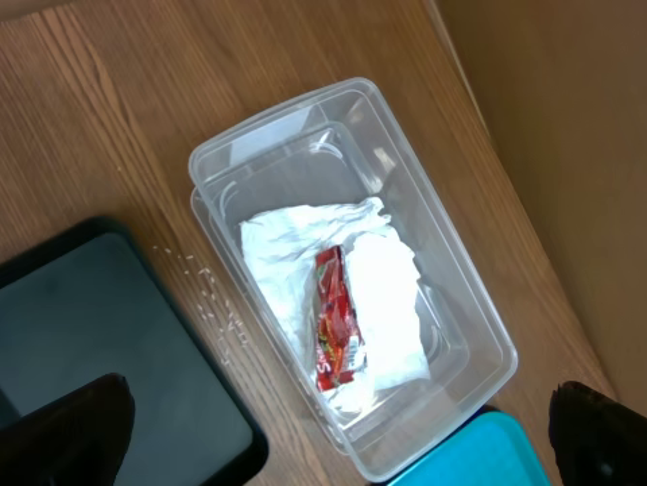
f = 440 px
If I'm looking through this camera, how far away is the spot at pixel column 158, row 228?
About 43.1cm.
How much farther away does the spot at pixel column 483, row 247 sit than the spot at pixel column 307, row 382?
About 14.9cm.
What distance is the spot at pixel column 39, row 400 from the camera at?
About 38.7cm.
From the camera, how far is the spot at pixel column 241, row 197?
About 45.2cm.
Now find how far the spot at pixel column 39, row 400 is from the spot at pixel column 554, row 87.
About 58.4cm.
Tell me the distance between the camera and the spot at pixel column 504, row 331.
About 40.9cm.
Tell me the distance between the camera and the spot at pixel column 554, row 87.
About 45.6cm.
